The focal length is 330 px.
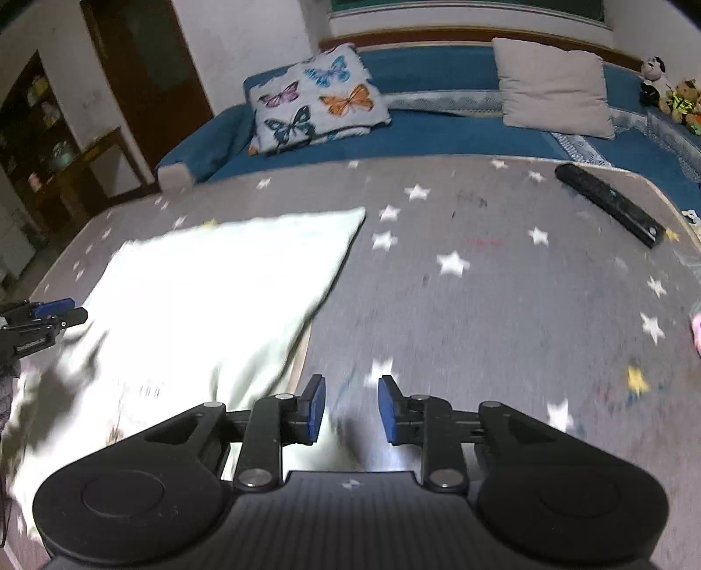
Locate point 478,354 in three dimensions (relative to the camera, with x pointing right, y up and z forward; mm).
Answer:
(90, -36, 215)

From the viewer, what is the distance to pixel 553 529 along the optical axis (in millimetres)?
35

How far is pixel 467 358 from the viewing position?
0.706 feet

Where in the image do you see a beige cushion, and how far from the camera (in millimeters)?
(554, 87), 1053 millimeters

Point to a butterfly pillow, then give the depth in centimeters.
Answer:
[315,100], 130.3 centimeters

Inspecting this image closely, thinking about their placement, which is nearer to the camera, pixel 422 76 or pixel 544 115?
pixel 544 115

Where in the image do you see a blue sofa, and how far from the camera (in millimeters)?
(438, 127), 1299 millimeters

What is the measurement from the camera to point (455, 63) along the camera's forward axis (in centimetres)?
124.6

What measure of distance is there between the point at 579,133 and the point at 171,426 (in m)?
1.740

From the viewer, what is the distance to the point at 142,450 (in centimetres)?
5.7

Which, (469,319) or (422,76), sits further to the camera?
(422,76)

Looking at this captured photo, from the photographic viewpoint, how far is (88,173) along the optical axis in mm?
2285

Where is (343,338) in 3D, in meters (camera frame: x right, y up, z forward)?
(-0.006, -0.027, 0.248)

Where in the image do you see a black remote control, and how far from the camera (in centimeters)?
(607, 204), 27.6 centimeters

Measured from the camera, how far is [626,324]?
0.195 m

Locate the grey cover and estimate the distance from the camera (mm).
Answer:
[481,306], 240 mm

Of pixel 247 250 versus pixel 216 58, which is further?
pixel 216 58

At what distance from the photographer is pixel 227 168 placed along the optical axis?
1.422m

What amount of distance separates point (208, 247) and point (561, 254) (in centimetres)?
39.6

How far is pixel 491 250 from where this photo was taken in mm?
277

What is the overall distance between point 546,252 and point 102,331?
1.669ft

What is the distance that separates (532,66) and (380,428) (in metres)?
1.692
